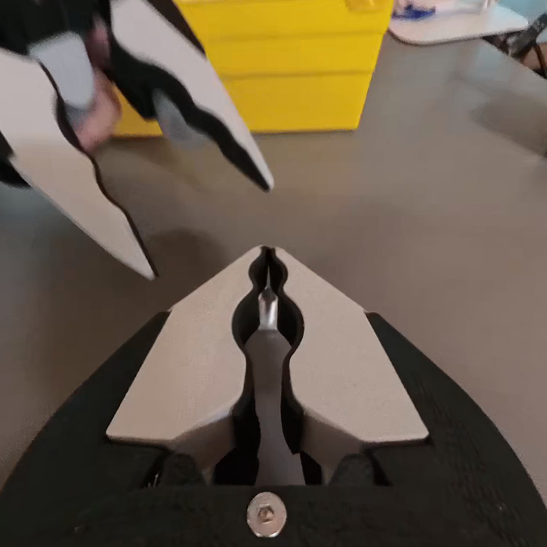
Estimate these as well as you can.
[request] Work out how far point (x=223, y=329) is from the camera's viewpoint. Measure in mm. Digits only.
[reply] 90
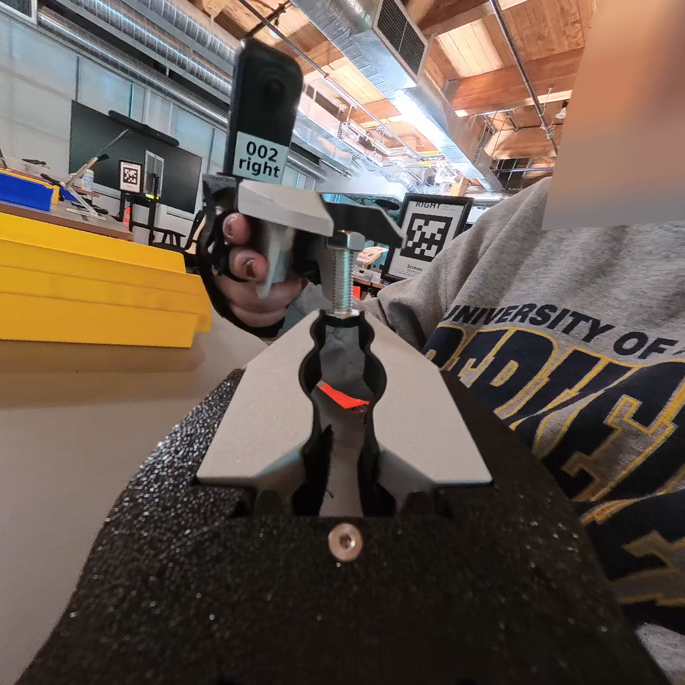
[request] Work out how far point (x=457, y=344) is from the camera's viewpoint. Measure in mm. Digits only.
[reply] 306
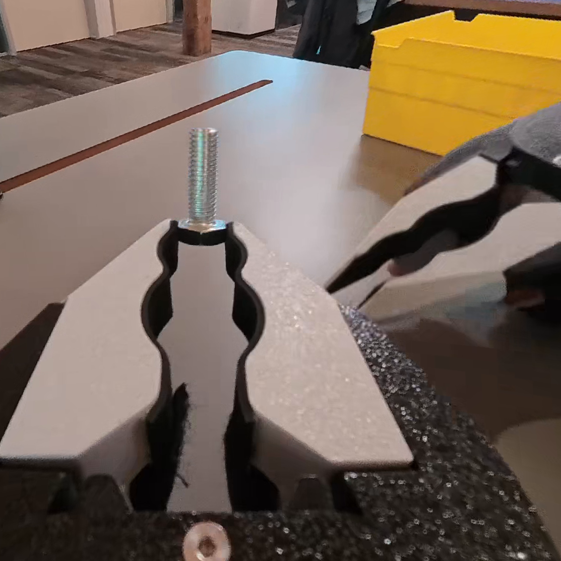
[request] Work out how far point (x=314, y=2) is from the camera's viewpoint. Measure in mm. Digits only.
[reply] 1949
